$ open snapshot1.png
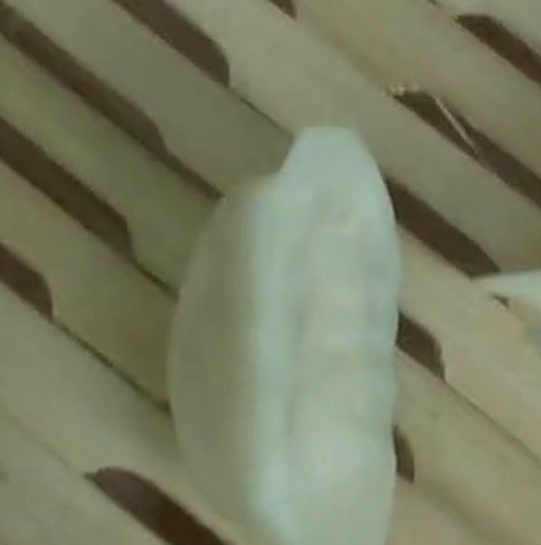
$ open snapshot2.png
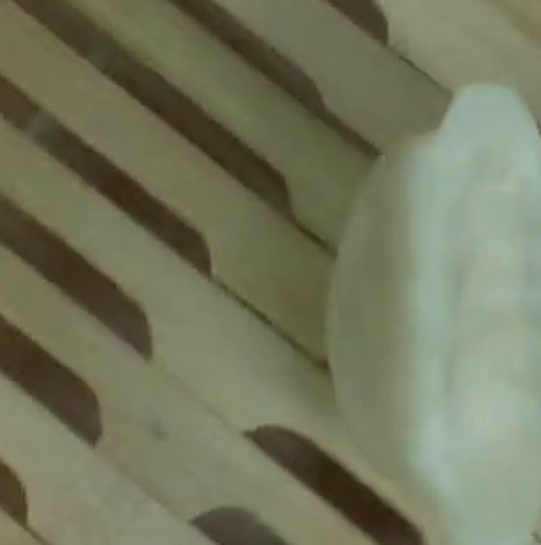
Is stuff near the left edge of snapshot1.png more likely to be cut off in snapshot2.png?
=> no
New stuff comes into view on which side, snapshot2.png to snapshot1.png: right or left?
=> right
